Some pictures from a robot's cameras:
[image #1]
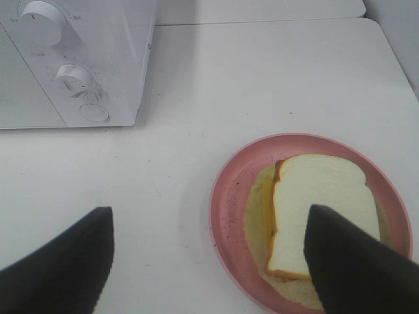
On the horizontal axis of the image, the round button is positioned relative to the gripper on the left.
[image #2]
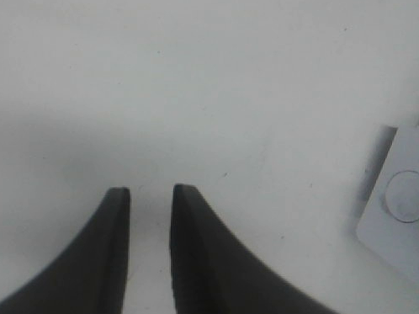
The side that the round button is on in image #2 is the right.
